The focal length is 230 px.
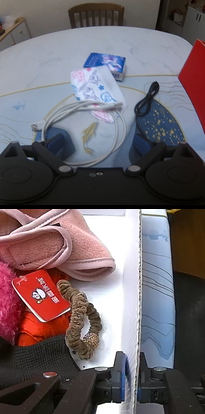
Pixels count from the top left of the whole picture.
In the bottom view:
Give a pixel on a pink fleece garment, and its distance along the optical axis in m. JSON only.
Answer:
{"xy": [13, 231], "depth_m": 0.180}

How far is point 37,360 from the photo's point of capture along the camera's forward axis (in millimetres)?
185

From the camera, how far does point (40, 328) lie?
0.18 metres

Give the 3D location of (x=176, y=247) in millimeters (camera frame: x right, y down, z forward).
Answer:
(397, -351, 1188)

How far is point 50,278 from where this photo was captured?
0.728ft

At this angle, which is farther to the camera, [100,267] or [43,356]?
[100,267]

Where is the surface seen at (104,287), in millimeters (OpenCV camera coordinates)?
(2, -26, 250)

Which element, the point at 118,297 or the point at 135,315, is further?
the point at 118,297

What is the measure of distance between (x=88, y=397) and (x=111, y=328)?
157mm

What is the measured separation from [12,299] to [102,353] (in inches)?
3.79

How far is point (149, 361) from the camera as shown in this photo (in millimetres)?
217

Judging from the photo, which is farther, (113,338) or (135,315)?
(113,338)

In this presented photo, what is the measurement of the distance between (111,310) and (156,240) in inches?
4.52

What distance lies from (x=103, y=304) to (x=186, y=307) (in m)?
0.42

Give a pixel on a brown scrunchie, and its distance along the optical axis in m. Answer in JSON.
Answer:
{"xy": [81, 324], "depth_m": 0.177}

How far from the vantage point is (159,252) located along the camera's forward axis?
27.2 cm

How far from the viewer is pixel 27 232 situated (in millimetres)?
172

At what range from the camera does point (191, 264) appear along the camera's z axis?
3.726ft

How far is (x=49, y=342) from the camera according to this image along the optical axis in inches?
7.38
